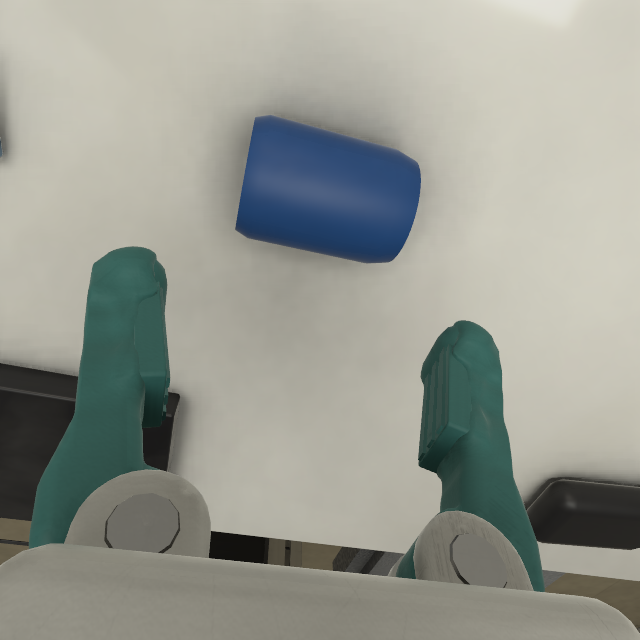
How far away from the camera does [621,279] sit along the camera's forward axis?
0.221 metres

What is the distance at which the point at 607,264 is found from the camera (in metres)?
0.215

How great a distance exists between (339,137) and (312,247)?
0.039m

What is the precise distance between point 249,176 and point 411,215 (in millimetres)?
57

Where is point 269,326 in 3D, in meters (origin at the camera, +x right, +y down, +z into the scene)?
(-0.027, 0.003, 0.235)

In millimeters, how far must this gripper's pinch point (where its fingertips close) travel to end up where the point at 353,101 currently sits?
95

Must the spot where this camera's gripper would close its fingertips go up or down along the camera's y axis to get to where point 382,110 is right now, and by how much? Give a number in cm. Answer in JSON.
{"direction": "up", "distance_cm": 7.9}

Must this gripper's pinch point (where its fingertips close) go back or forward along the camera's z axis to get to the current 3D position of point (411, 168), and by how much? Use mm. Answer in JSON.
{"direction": "forward", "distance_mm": 34}

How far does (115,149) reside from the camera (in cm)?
17.8

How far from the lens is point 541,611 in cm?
5.0

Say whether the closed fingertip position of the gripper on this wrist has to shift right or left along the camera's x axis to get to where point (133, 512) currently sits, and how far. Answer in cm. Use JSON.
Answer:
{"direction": "left", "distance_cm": 2.1}

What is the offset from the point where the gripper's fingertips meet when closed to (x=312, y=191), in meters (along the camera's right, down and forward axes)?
(0.002, -0.041, 0.024)

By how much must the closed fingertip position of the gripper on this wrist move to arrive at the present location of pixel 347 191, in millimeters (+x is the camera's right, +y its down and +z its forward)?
(13, -42, 26)

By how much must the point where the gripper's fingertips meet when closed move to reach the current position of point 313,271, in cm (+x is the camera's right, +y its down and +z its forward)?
(0.1, -2.3, 9.2)

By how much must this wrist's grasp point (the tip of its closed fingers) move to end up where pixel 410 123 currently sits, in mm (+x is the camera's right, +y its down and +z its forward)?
(39, -76, 51)

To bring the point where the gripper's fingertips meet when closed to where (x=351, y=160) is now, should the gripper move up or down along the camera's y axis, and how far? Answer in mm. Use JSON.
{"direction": "up", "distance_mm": 53}

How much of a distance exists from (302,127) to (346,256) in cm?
4.7

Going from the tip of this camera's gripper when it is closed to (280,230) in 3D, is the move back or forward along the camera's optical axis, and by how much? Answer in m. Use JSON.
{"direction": "forward", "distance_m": 0.032}

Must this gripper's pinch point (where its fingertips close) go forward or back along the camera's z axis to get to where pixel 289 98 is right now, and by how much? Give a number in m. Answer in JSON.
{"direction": "forward", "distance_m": 0.045}

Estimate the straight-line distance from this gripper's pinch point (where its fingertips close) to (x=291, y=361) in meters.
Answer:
0.130
